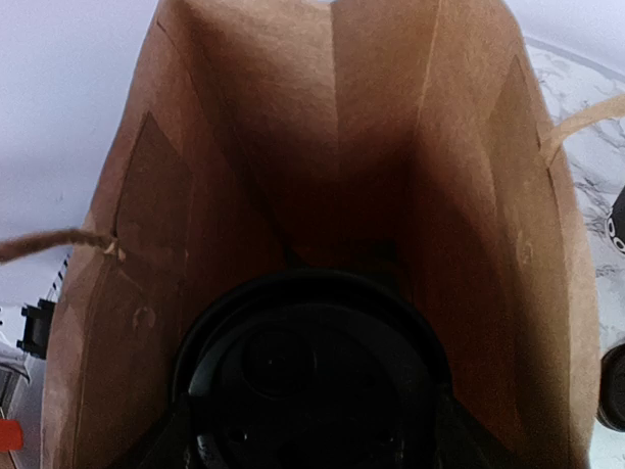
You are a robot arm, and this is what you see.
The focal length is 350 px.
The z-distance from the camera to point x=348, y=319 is 9.0 cm.
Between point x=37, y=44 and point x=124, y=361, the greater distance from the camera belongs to point x=37, y=44.
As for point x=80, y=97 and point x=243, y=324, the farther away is point x=80, y=97.
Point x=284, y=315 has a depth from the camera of 9.0 cm.
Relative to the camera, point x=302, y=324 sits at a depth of 8.9 cm.
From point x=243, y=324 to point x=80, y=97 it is 63.3 cm.
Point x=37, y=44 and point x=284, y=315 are 63.0 cm apart.
